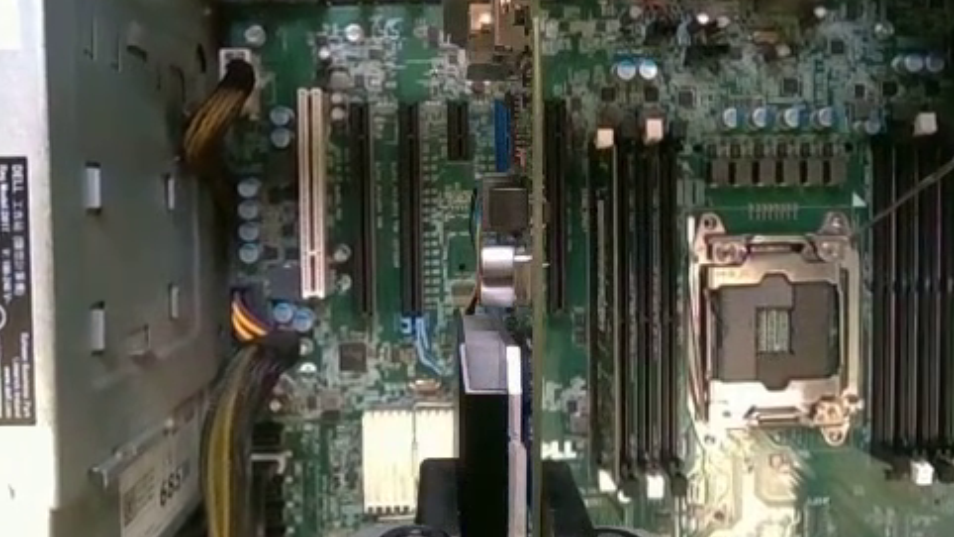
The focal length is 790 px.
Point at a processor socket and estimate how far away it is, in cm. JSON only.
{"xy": [776, 300], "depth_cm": 33.5}
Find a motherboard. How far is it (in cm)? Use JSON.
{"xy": [759, 375], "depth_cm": 33.6}
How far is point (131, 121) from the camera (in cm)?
24.0
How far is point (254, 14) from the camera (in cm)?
32.6
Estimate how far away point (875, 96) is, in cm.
33.5
